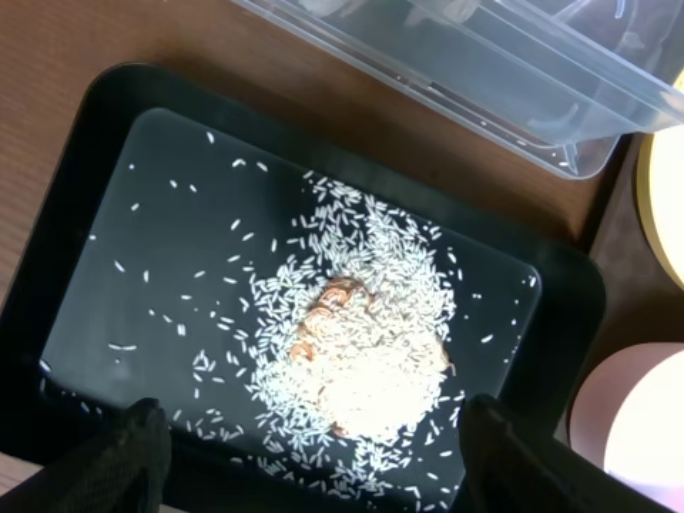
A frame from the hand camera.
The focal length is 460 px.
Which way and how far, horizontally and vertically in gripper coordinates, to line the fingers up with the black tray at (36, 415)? 141 mm to the left and 106 mm down
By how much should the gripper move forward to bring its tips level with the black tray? 107 mm
